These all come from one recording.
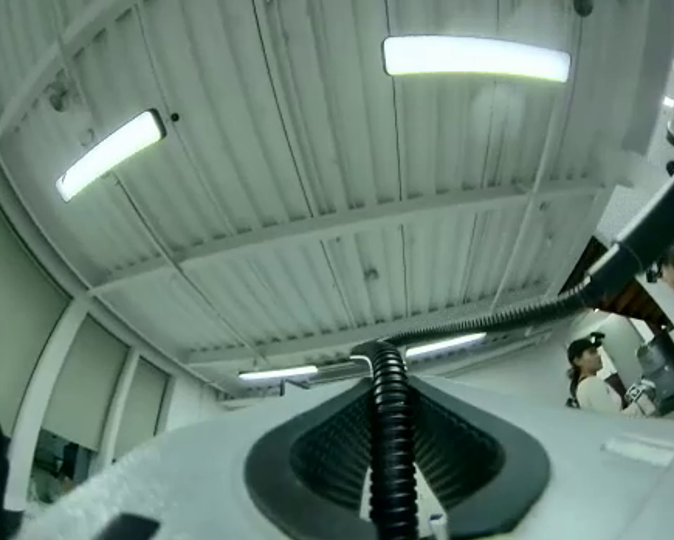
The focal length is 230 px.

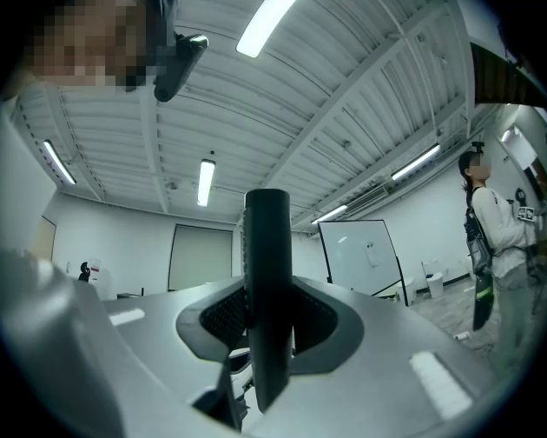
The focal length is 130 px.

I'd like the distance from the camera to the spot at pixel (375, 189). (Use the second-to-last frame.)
1.78 meters

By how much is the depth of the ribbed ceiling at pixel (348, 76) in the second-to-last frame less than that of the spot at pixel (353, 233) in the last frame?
0.23 meters

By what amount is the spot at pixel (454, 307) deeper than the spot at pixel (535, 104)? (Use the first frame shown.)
1.75 meters

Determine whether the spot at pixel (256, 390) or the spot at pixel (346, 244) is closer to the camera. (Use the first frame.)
the spot at pixel (346, 244)

